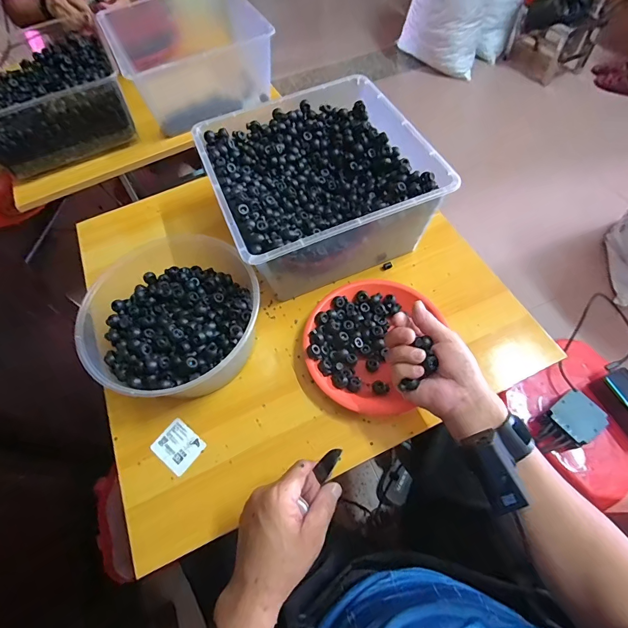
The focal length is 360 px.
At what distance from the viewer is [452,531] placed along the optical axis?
0.478 metres

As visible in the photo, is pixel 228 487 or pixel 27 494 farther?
pixel 27 494

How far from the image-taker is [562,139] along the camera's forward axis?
1391 millimetres

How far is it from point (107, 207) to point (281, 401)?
1.211 m

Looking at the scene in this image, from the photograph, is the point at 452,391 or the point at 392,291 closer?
the point at 452,391

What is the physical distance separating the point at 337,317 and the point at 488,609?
1.155ft

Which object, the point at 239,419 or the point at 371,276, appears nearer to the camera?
the point at 239,419

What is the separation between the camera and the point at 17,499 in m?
0.614

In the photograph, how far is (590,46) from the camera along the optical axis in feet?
4.483

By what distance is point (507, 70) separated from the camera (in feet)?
4.890

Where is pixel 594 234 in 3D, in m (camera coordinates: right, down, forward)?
(0.826, -0.233, 1.075)

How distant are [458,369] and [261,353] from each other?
0.271 meters

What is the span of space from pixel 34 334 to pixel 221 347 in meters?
0.488

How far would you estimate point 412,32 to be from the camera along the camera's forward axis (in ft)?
4.870

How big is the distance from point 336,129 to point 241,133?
0.514ft

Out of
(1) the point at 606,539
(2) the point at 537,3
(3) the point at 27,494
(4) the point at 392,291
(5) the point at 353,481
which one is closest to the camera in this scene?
(1) the point at 606,539

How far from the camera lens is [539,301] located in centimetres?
108.7

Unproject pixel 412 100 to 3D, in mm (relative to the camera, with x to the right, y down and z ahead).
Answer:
(422, -913, 1555)

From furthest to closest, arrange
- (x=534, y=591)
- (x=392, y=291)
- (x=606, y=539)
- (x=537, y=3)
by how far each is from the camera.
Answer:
1. (x=537, y=3)
2. (x=392, y=291)
3. (x=534, y=591)
4. (x=606, y=539)

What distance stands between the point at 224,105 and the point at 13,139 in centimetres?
39.4

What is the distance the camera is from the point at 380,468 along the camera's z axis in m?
0.893

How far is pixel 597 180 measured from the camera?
4.010ft

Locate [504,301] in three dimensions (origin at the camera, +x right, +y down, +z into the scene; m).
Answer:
(0.279, -0.019, 0.534)
